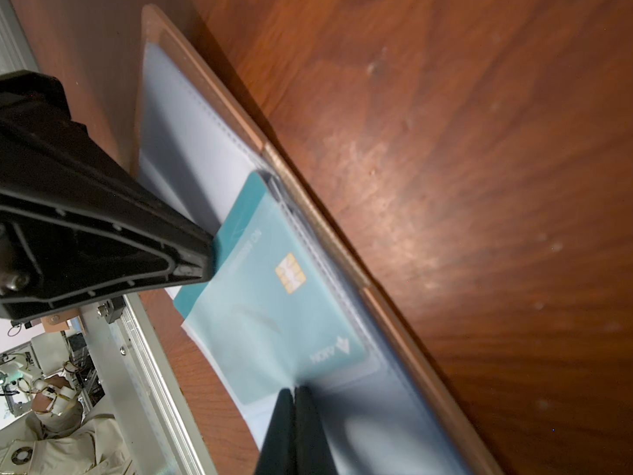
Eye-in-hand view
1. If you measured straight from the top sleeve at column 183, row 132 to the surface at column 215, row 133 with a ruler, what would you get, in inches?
My estimate is 0.8 inches.
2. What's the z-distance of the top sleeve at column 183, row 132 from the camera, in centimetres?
It's roughly 9.9 centimetres from the lens.
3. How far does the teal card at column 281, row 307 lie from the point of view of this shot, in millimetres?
Depth: 89 millimetres.
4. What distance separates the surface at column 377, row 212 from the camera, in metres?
Looks like 0.065 metres.
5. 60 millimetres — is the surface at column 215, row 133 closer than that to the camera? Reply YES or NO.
NO.
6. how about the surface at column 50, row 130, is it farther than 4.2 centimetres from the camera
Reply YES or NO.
YES.
